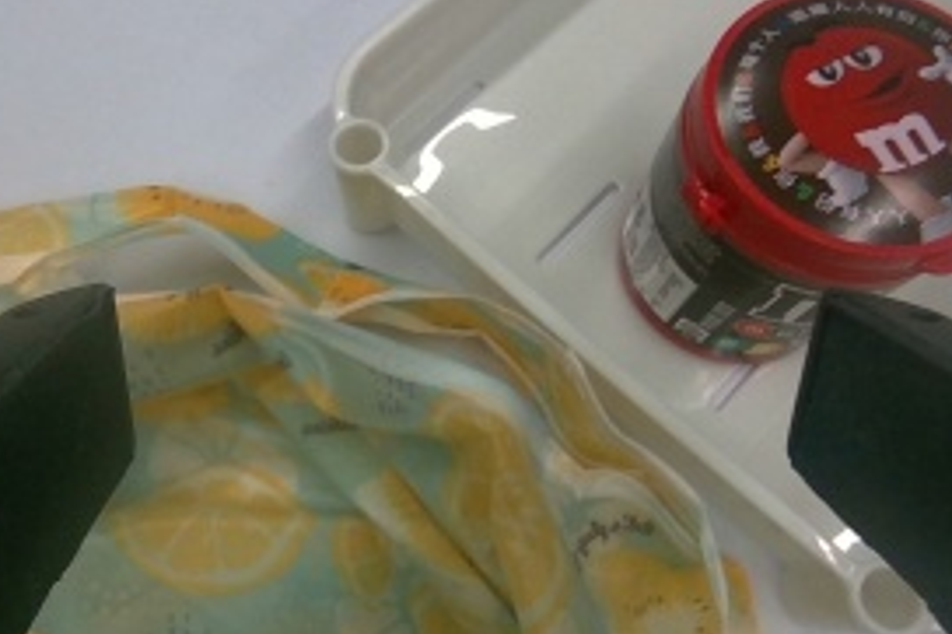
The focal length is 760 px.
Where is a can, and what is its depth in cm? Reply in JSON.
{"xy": [838, 162], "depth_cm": 14.7}
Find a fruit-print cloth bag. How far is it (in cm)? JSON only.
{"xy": [397, 572], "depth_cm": 18.5}
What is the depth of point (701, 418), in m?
0.209
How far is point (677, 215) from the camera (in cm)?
17.4
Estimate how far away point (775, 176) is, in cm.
14.8
